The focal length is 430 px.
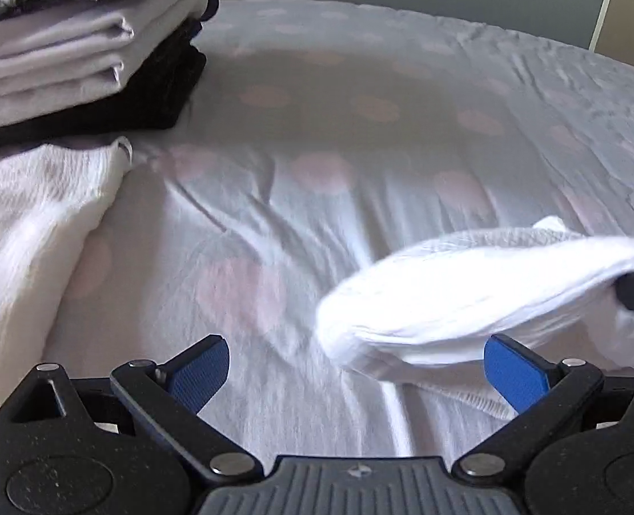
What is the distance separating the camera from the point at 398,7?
1628mm

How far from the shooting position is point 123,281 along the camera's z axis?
32.0 centimetres

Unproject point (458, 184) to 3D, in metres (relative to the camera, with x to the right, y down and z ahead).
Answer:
(0.151, -0.078, 0.435)

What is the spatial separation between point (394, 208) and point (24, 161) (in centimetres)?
39.3

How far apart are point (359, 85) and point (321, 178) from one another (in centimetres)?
24.6

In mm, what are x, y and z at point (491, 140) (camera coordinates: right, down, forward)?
(227, -153, 514)

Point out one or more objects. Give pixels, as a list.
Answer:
- white garment (471, 297)

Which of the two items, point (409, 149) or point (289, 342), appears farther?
point (409, 149)

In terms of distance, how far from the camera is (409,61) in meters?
0.689

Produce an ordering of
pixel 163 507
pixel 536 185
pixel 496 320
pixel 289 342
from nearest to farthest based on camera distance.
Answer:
pixel 163 507 → pixel 496 320 → pixel 289 342 → pixel 536 185

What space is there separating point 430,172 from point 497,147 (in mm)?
132

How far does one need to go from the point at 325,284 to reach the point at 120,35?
11.80 inches

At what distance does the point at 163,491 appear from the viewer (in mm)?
55

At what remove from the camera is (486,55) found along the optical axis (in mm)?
788

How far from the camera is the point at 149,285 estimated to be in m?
0.320

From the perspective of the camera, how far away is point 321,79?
1.951 feet

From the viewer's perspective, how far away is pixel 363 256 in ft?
1.163

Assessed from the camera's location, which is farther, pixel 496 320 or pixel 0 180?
pixel 0 180
